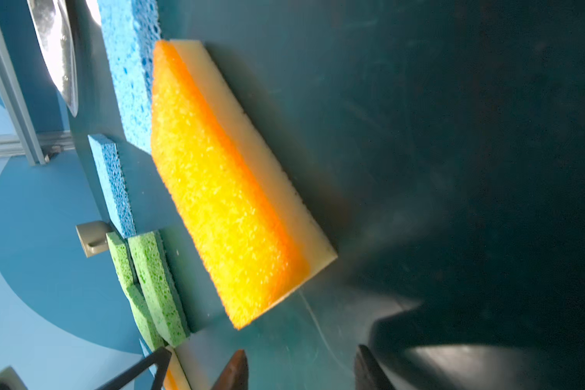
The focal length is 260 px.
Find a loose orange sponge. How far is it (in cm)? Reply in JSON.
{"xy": [228, 192], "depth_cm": 10.0}
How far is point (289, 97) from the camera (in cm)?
9.5
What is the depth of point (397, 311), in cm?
8.5
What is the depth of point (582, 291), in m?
0.052
